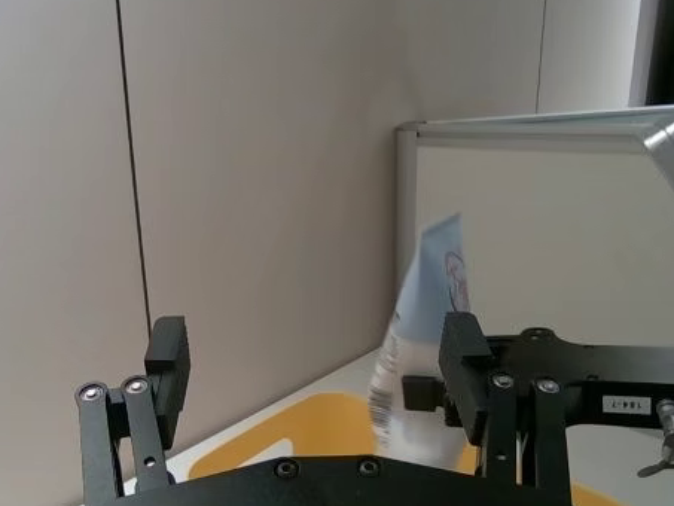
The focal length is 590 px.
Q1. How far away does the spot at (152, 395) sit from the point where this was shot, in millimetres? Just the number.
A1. 154

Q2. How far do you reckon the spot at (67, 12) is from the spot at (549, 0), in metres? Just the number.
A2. 1.209

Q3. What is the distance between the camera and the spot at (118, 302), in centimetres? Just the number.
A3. 60.4

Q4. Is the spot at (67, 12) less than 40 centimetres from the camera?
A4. no

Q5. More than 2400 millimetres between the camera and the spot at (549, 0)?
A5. no

